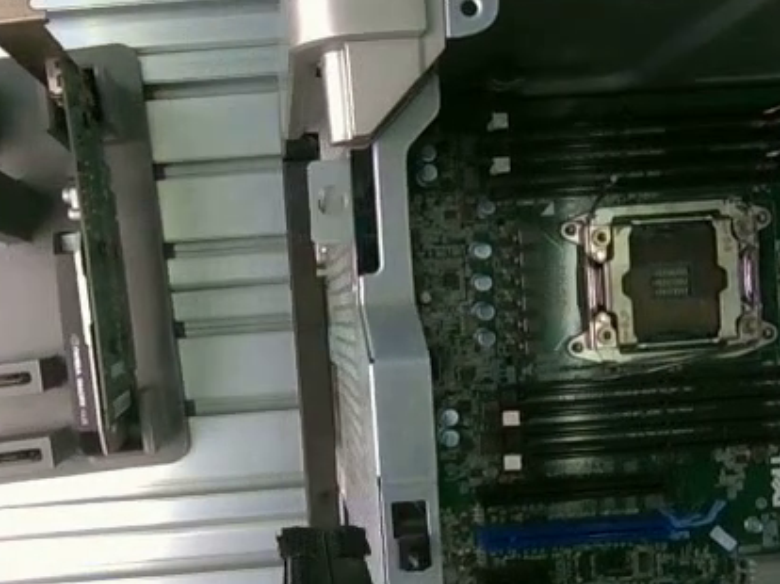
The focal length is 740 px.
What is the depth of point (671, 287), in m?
0.353
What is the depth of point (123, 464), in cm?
36.1
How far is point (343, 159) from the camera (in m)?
0.219
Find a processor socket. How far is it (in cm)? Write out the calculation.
Position in the image: (671, 291)
Endpoints: (583, 286), (758, 276)
Span in pixels = sqrt((758 - 583)**2 + (286 - 276)**2) = 175 px
True span ~ 8.5 cm
Distance from the camera = focal length * true span / span in pixels = 740 * 8.5 / 175 = 35.9 cm
